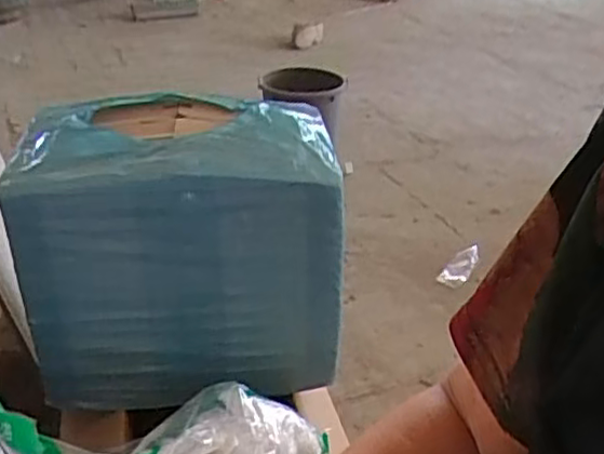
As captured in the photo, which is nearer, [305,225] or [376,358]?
[305,225]

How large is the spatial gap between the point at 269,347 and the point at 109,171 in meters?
0.34

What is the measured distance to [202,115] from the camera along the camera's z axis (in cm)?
106.0

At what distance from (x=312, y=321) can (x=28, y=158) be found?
1.459 ft

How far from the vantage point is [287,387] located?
42.08 inches

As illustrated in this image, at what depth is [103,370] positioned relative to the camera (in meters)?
0.98

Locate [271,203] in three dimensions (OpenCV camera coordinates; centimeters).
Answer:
(-3.8, -2.9, 91.9)

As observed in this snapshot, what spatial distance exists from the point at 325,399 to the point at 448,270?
86.6cm

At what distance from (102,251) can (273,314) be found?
0.25 meters

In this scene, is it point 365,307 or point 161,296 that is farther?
point 365,307

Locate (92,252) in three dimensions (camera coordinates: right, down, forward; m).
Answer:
(-0.261, 0.032, 0.902)

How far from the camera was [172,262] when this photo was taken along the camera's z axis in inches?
36.37

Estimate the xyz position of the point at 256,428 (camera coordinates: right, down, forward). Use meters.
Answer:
(-0.047, 0.206, 0.742)

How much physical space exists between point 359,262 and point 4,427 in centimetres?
128.7

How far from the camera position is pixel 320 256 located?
0.98m

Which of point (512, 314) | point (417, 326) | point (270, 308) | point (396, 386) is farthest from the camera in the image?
point (417, 326)

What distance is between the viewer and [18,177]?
0.89m

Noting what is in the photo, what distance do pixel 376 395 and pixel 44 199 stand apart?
2.714 ft

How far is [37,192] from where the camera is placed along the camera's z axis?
86.6 cm

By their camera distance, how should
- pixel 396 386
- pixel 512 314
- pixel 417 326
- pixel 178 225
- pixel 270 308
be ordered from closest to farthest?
pixel 512 314 < pixel 178 225 < pixel 270 308 < pixel 396 386 < pixel 417 326

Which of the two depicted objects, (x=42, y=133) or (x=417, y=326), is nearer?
(x=42, y=133)

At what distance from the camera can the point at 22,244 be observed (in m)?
0.89

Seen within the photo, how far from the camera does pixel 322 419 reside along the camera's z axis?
3.569ft
